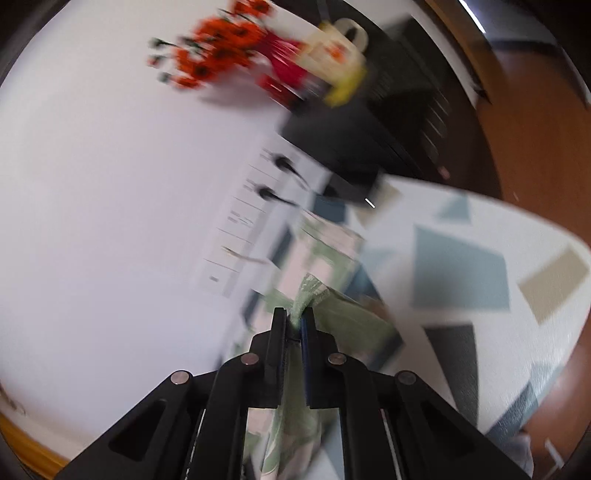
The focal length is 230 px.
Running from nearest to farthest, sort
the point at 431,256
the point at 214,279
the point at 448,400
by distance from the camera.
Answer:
1. the point at 448,400
2. the point at 431,256
3. the point at 214,279

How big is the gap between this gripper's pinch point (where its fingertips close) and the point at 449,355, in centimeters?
16.5

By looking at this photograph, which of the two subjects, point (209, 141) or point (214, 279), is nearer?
point (209, 141)

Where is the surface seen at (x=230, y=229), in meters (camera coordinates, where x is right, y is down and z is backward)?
(-0.145, -0.053, -0.502)

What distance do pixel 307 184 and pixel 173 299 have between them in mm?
434

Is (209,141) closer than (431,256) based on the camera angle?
No

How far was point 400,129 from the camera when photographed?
244 mm

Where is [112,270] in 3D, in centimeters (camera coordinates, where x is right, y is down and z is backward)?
(-44.4, 4.2, -42.6)

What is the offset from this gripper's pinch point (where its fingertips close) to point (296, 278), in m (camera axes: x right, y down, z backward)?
(0.001, 0.008, -0.279)

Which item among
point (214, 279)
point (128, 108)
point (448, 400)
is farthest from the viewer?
point (214, 279)

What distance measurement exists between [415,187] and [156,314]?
24.70 inches

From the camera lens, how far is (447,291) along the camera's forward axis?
195 mm

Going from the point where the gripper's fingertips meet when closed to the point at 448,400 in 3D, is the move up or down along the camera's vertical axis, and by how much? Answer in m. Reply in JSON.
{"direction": "down", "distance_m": 0.102}

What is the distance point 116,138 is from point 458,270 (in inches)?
24.47

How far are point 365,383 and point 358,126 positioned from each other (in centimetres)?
28.7

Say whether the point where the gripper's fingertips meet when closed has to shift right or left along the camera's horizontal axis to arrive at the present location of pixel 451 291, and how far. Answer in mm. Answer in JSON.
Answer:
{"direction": "right", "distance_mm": 158}

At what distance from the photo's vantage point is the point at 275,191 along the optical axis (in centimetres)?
50.4

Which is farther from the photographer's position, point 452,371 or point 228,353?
point 228,353

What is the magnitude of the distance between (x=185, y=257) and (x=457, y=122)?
2.112ft

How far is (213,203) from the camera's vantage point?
468 millimetres

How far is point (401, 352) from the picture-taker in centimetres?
21.4

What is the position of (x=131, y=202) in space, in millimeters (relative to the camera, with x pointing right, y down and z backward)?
(-355, -111, -397)

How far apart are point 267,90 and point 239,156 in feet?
0.53

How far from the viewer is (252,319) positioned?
0.51m

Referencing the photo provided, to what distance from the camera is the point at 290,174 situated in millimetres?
501

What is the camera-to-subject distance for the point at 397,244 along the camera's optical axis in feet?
0.88

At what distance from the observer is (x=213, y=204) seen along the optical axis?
0.47m
